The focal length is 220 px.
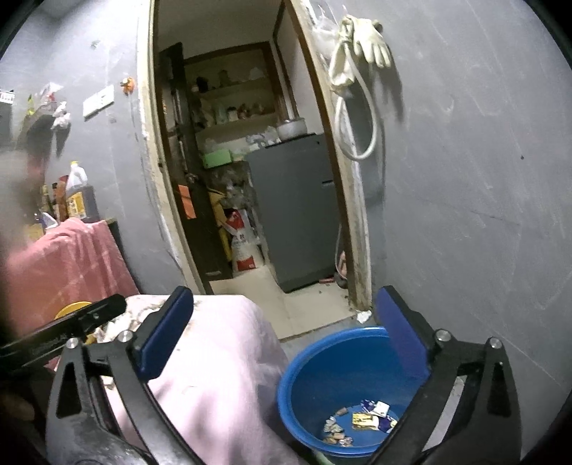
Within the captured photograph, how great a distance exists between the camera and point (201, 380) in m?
0.228

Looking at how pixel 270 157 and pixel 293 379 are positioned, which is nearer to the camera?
pixel 293 379

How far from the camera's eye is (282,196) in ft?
3.780

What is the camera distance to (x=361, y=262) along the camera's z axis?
3.003 feet

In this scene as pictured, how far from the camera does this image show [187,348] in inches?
11.33

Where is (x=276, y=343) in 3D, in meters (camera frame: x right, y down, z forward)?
(-0.012, 0.249, 0.425)

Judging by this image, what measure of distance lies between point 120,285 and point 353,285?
1.011 m

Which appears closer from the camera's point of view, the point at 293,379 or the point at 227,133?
the point at 293,379

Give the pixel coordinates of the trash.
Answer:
[360,422]

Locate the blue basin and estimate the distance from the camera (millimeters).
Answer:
(321, 365), 372 millimeters

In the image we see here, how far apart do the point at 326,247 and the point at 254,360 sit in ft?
3.384

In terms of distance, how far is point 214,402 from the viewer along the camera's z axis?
195mm

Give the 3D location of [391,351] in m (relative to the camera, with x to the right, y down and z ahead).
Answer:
(0.215, 0.243, 0.340)

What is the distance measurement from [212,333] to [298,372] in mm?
166

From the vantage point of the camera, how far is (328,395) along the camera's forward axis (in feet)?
1.279

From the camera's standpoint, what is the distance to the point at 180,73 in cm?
127.9

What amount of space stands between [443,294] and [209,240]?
4.908 ft

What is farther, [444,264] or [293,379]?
[444,264]

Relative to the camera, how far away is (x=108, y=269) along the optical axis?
551mm
